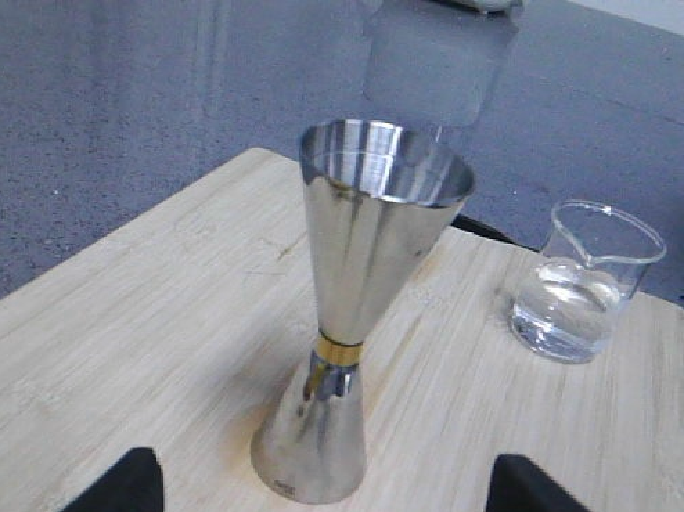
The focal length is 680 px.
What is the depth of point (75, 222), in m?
0.359
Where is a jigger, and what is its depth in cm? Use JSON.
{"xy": [367, 217], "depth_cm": 16.4}
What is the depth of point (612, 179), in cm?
57.6
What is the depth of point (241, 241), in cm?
34.3
